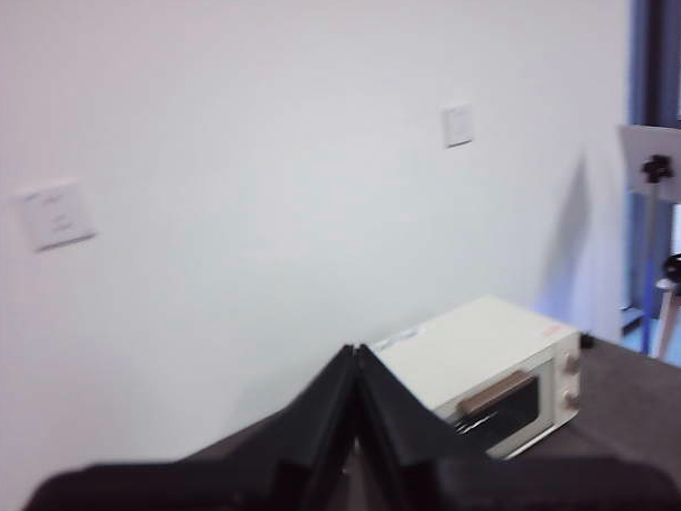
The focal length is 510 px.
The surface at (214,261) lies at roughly 91.7 centimetres from the camera.
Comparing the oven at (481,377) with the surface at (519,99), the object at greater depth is the surface at (519,99).
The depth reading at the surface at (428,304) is 124.1 centimetres.
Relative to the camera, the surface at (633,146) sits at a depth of 132.8 centimetres.
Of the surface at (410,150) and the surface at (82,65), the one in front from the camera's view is the surface at (82,65).
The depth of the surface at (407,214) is 113.6 centimetres.
